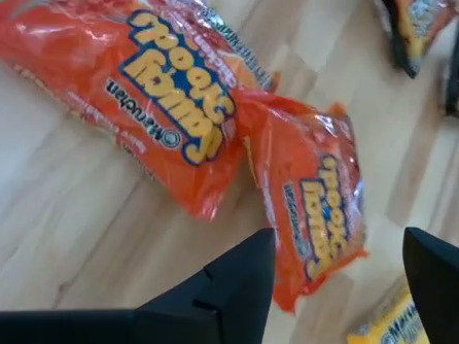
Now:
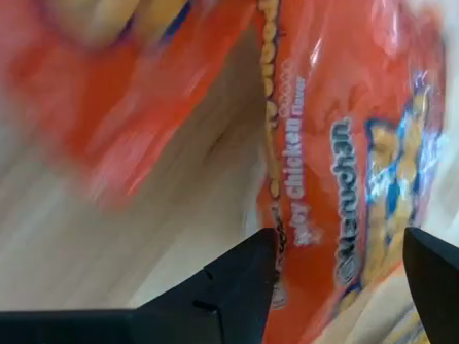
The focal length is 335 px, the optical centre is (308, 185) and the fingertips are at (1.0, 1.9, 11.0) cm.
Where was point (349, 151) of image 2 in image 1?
[292, 196]
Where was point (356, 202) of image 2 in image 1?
[299, 219]
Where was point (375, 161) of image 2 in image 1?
[308, 198]
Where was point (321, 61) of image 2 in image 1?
[270, 158]
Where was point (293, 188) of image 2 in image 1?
[270, 217]
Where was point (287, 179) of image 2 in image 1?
[266, 213]
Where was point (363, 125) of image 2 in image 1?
[297, 181]
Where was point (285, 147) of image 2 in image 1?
[264, 200]
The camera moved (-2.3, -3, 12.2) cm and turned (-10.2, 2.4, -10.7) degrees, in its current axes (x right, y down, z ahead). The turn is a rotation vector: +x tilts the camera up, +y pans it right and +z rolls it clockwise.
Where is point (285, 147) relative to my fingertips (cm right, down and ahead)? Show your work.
In image 1: (264, 200)
Lens distortion: too large to triangulate
Depth ~ 9.2 cm
Right of the camera = (x - centre x) * depth / focal length = (285 - 308) * 9.2 / 335 = -0.6 cm
Down from the camera = (y - centre y) * depth / focal length = (147 - 185) * 9.2 / 335 = -1.0 cm
Offset = (right, down, depth) - fingertips = (-0.6, -1.0, 9.2) - (1.0, 1.9, 11.0) = (-1.6, -2.9, -1.8) cm
Between the fingers? no
